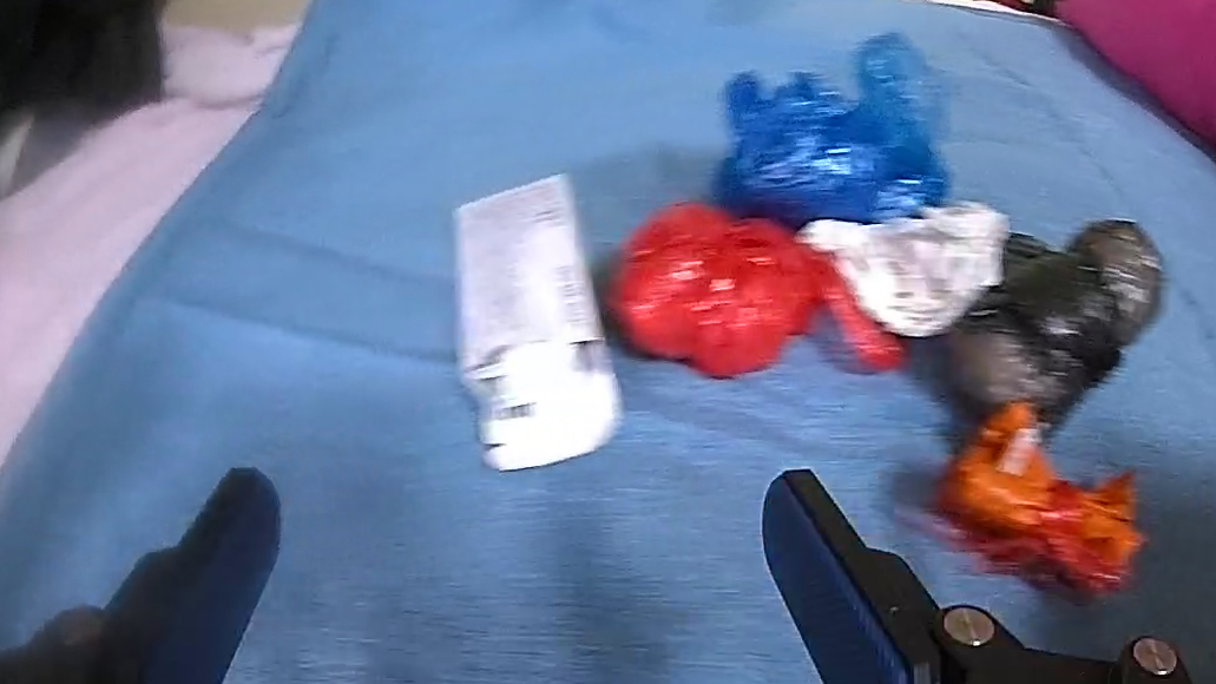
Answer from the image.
Would the NumPy slice img[:, img.shape[1] // 2:] include the orange wrapper?
Yes.
Which of the orange wrapper or the flat white packet seen at x=536, y=321 leaves more empty space between itself and the top of the image?
The orange wrapper.
Is the orange wrapper neither right of the centre nor in the exact middle of the photo?
No.
